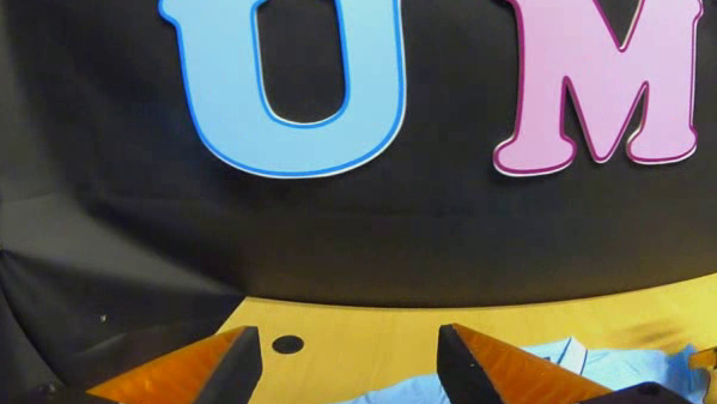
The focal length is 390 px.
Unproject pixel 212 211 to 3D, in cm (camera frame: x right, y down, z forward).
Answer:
(-22.3, 2.1, 55.8)

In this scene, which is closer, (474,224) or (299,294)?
(474,224)

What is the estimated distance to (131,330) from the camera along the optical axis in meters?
0.65

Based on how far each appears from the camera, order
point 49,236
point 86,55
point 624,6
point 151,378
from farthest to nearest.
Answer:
point 49,236, point 86,55, point 624,6, point 151,378

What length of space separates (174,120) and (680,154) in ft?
2.46

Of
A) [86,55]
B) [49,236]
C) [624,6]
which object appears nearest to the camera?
[624,6]

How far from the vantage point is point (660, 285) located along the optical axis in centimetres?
57.6

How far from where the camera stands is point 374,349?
581mm

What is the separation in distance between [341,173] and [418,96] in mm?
150

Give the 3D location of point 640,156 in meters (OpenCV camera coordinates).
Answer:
(0.402, -0.059, 0.434)

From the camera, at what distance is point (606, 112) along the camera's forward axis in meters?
0.41

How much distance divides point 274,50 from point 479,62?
248 millimetres

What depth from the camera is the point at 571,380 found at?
94mm

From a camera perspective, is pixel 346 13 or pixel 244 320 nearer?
pixel 346 13

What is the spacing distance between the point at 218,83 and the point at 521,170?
0.41 metres

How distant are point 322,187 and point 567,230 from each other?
372mm

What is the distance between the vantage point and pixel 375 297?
0.64 metres

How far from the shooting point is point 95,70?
451 mm

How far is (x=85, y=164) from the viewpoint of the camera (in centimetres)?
53.8

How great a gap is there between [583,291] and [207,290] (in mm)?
688

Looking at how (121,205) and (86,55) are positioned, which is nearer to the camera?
(86,55)

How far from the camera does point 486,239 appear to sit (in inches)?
21.21

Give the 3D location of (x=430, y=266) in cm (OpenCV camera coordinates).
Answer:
(11.0, 11.5, 57.8)
